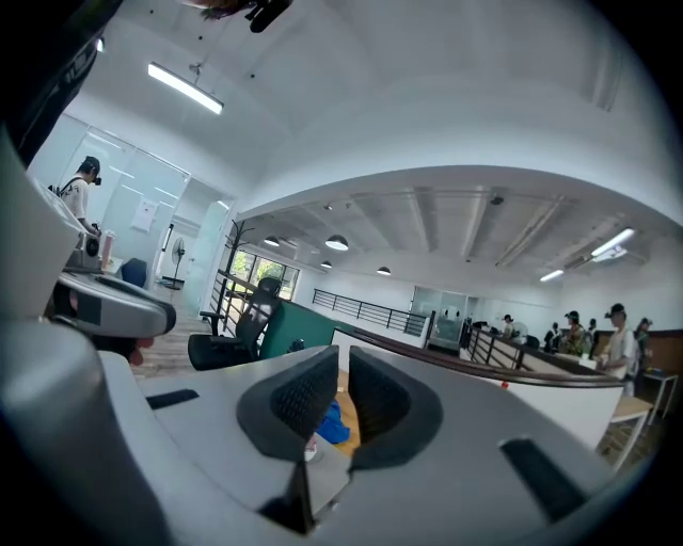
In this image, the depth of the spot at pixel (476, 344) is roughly 322 centimetres.
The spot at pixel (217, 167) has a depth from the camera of 222 centimetres.
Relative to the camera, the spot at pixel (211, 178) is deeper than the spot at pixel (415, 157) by 121 centimetres.
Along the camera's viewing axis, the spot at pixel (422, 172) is 96 centimetres out.
